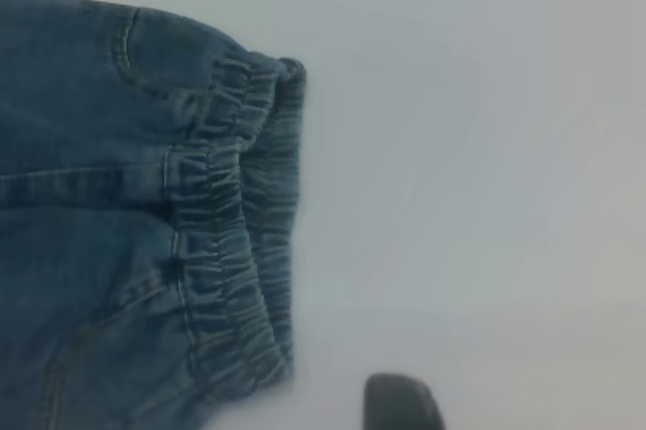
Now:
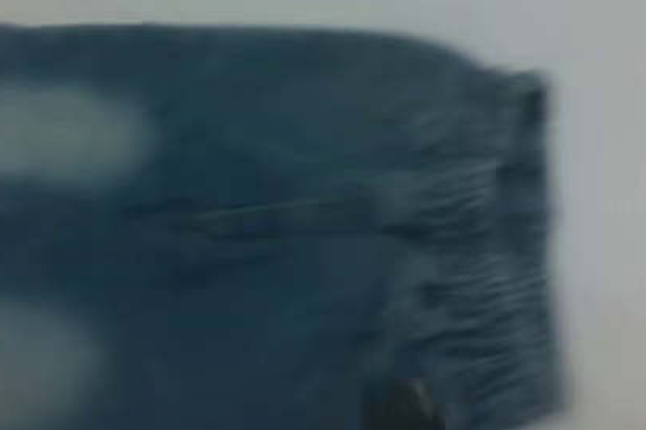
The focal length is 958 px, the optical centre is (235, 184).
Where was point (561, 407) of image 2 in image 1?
[285, 379]
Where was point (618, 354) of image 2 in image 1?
[340, 329]
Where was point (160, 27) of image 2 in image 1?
out of view
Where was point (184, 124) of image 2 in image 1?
out of view
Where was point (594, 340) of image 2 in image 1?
[320, 315]
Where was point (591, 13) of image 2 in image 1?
[342, 10]
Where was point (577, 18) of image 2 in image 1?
[329, 14]
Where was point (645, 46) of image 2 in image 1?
[387, 45]
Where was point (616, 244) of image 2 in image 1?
[346, 225]
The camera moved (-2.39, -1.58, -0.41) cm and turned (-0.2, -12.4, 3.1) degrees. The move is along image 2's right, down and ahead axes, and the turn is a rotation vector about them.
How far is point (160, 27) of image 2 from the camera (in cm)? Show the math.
Match in image 1: out of view, so can't triangulate
Estimated depth ≈ 67.7 cm
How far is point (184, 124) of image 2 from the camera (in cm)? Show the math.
Match in image 1: out of view, so can't triangulate
Estimated depth ≈ 61.9 cm
